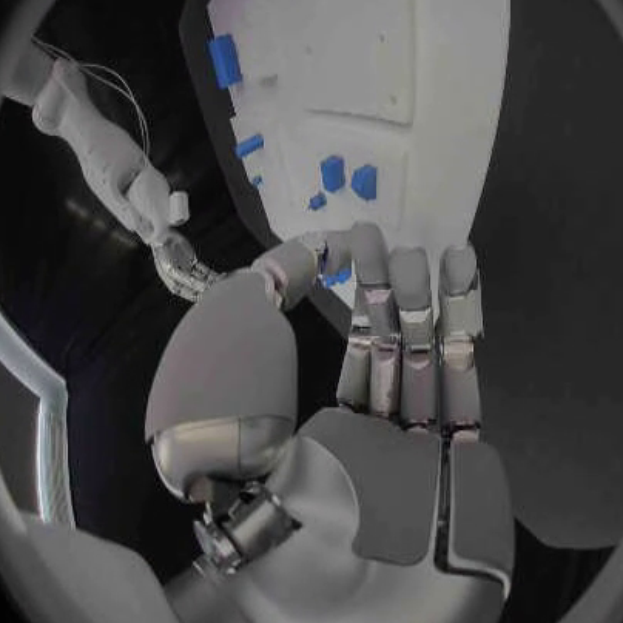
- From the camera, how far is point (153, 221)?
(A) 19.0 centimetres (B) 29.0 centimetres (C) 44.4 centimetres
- (B) 29.0 centimetres
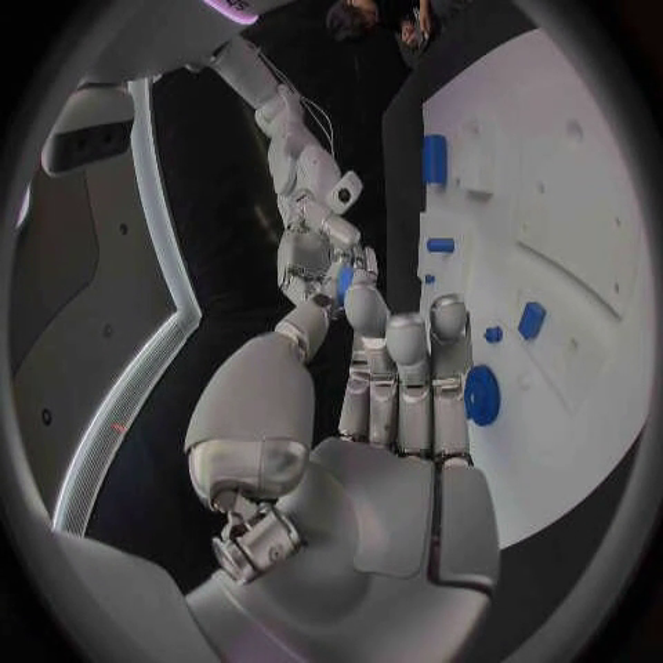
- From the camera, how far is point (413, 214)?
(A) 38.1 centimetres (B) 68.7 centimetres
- (A) 38.1 centimetres
